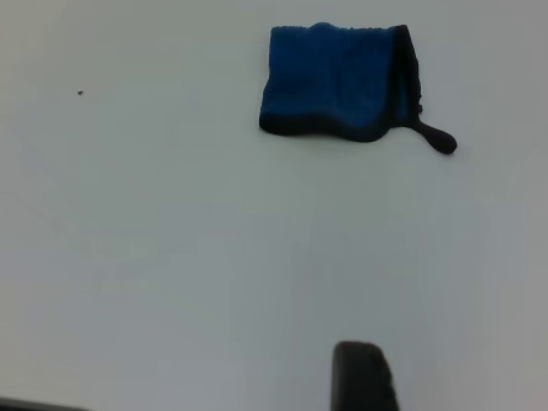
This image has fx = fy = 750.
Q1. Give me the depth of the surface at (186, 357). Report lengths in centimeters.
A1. 48.3 cm

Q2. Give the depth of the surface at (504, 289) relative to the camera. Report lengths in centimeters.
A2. 52.0 cm

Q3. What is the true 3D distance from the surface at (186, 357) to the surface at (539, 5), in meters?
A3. 0.431 m

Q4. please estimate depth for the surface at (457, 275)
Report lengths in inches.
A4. 20.6 in

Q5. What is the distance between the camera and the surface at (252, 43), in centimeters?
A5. 62.3 cm

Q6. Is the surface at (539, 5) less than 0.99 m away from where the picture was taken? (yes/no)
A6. yes

